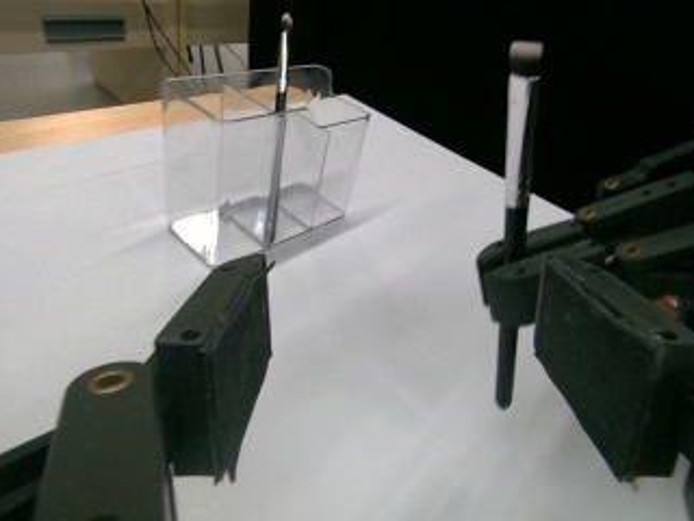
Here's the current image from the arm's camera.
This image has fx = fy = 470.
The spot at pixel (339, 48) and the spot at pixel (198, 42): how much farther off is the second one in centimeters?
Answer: 34.3 centimetres more distance.
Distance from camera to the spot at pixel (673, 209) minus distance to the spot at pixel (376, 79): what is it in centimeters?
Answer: Something like -96.9 centimetres.
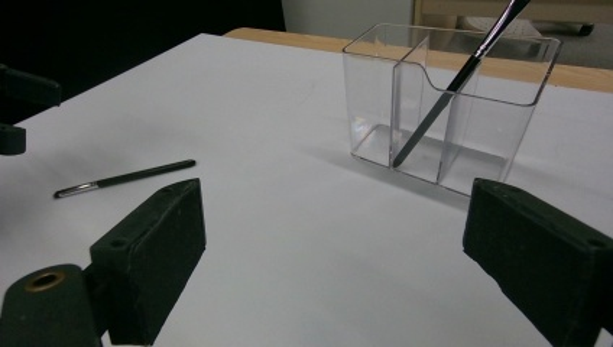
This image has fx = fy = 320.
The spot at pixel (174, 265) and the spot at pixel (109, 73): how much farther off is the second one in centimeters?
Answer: 114.6 centimetres more distance.
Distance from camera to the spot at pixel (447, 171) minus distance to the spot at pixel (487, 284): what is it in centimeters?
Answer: Something like 4.7 centimetres.
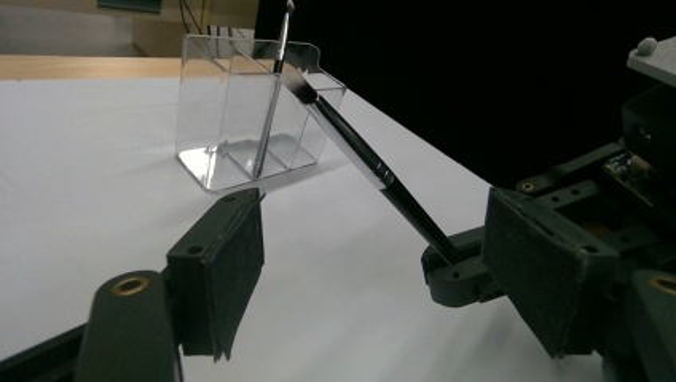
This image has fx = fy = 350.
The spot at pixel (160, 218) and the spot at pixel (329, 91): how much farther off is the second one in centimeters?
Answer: 5.6 centimetres more distance.
